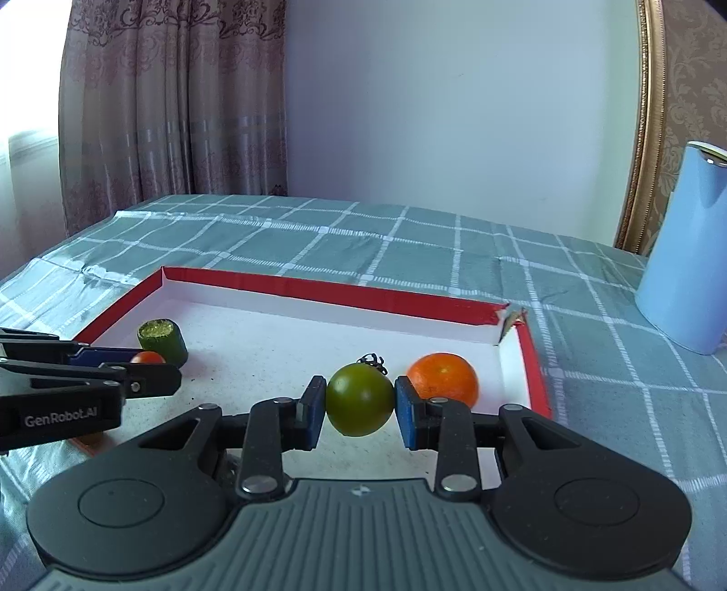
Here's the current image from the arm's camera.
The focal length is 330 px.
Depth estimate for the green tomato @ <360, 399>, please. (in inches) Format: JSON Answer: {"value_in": 4.9}
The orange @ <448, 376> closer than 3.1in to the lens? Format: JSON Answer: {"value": false}
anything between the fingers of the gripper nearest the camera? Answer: Yes, it's holding a round green fruit that looks like a tomato.
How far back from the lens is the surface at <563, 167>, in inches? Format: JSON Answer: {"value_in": 31.3}
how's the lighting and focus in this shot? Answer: The scene is well lit and mostly sharp, with the window area at the upper left blown out.
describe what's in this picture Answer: A black two-finger gripper works over a white, red-rimmed tray of produce on a checked tablecloth, with a second gripper at the left, a light blue pitcher at the right and a curtain behind.
